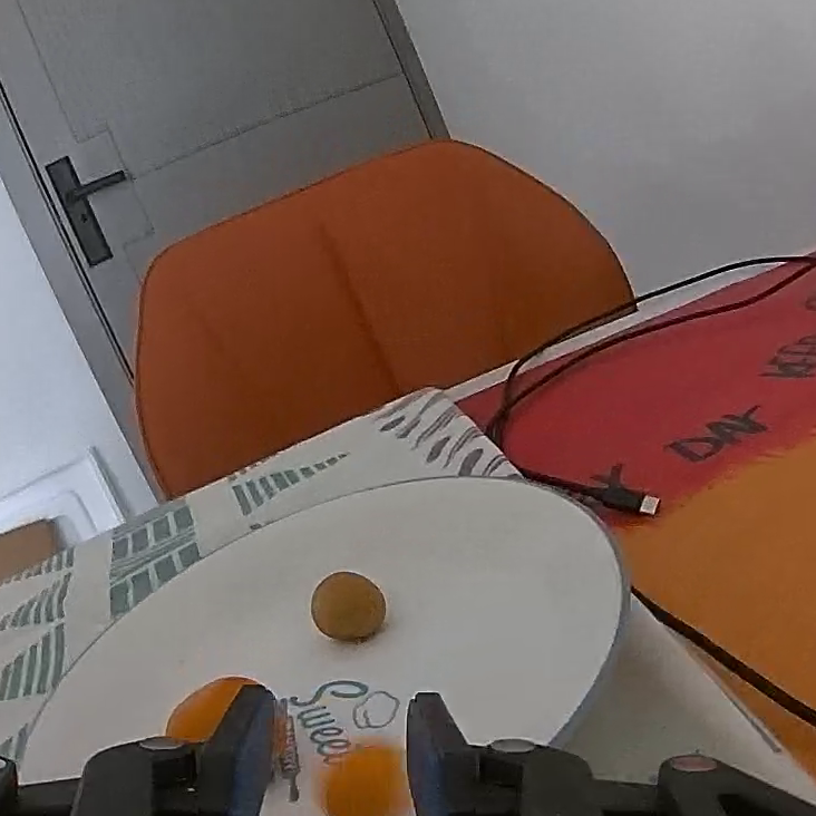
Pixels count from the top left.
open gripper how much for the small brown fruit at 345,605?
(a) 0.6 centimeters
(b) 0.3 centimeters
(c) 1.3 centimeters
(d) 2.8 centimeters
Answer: (d) 2.8 centimeters
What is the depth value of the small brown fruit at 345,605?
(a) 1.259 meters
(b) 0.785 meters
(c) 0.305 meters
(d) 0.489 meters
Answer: (c) 0.305 meters
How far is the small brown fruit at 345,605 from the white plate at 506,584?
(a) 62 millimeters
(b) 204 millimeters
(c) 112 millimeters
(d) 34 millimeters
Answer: (a) 62 millimeters
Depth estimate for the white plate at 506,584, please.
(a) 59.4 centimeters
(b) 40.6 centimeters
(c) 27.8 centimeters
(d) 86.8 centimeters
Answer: (c) 27.8 centimeters
